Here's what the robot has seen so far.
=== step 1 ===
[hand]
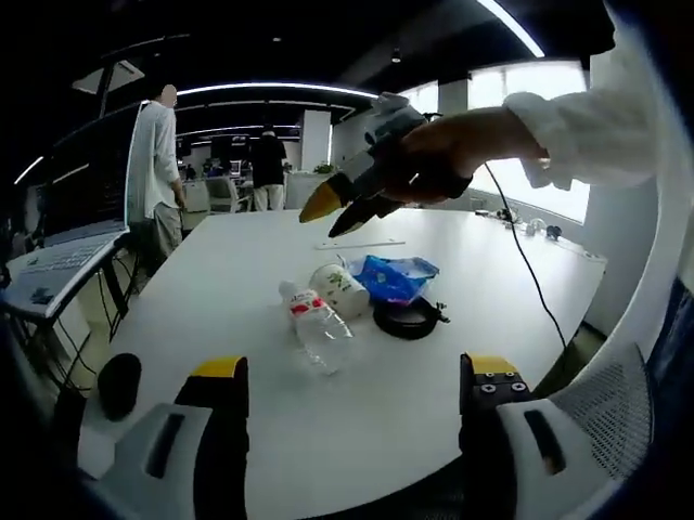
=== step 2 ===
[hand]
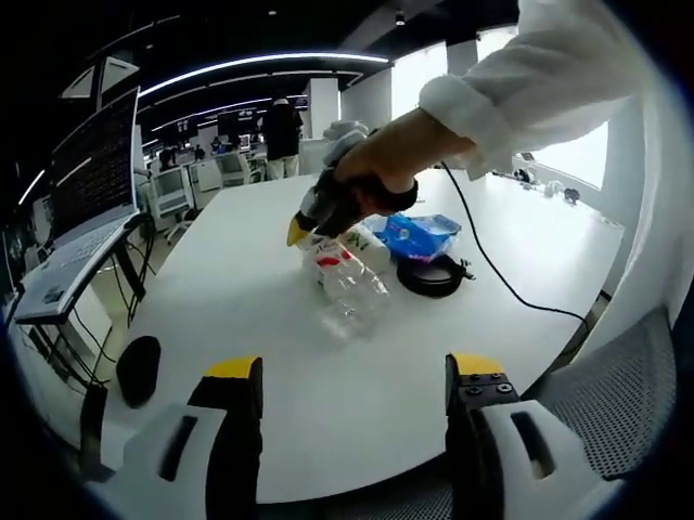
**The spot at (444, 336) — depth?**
About 245 millimeters.

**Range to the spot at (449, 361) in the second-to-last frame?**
About 269 millimeters.

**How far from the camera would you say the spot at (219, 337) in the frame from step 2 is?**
About 239 millimeters.

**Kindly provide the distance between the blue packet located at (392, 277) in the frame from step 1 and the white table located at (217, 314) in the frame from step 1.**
About 312 millimeters.

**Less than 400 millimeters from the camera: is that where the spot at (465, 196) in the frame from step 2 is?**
No.

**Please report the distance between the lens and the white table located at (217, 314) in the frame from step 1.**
About 322 millimeters.

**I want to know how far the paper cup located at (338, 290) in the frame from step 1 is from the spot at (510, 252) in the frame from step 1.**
About 748 millimeters.

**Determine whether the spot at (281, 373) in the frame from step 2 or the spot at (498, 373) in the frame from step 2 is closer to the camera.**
The spot at (498, 373) in the frame from step 2.

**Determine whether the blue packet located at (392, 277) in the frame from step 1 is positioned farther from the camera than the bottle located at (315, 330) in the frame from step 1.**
Yes.

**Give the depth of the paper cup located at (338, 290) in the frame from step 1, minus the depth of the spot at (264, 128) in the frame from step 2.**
-1991 millimeters.

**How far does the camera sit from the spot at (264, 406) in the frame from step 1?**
About 190 millimeters.

